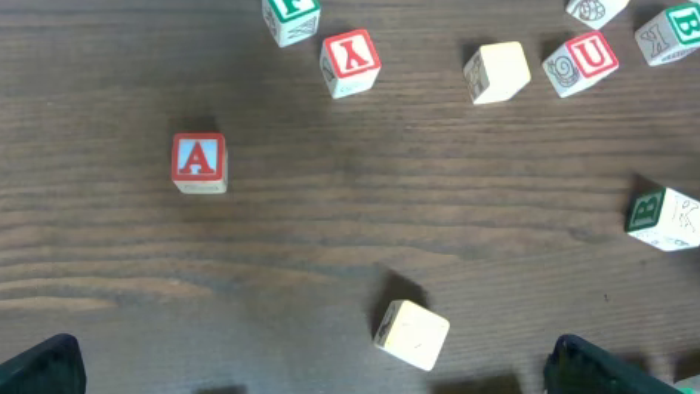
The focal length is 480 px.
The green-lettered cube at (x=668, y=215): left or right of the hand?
It's right for the green-lettered cube at (x=668, y=215).
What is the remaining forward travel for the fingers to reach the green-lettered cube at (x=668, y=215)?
Roughly 19.6 cm.
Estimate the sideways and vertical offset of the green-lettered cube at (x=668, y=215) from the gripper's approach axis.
Move the gripper 22.8 cm right and 7.4 cm down.
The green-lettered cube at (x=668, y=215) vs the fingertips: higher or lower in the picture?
In the picture, the green-lettered cube at (x=668, y=215) appears higher than the fingertips.
